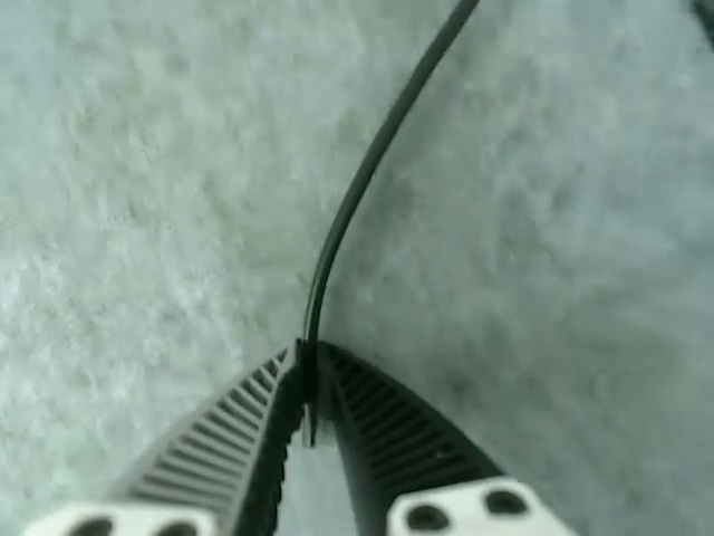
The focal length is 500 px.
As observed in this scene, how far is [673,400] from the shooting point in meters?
0.10

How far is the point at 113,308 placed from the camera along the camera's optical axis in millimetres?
128

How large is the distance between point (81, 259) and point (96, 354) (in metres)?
0.03

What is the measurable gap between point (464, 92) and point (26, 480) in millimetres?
151

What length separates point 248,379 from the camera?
105 mm

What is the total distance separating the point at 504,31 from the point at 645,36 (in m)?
0.03

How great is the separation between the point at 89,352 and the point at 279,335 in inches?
2.07

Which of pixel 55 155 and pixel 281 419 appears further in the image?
pixel 55 155

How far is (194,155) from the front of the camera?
122mm

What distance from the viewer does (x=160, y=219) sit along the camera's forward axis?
12.4 cm

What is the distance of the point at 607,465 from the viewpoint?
0.337 ft

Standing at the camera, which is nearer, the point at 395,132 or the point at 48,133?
the point at 395,132

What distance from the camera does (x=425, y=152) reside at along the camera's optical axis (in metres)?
0.11

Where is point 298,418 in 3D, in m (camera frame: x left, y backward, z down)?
(0.013, -0.112, 0.033)

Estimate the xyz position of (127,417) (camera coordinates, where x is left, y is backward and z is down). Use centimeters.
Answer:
(5.8, -12.9, 3.8)

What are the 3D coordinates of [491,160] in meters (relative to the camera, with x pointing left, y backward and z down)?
(-0.028, -0.105, -0.023)

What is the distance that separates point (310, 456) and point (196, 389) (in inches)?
1.28

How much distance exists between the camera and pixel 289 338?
0.386 ft

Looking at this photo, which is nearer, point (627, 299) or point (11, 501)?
point (627, 299)

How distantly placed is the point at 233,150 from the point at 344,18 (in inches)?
1.52

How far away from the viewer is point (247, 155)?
11.8cm
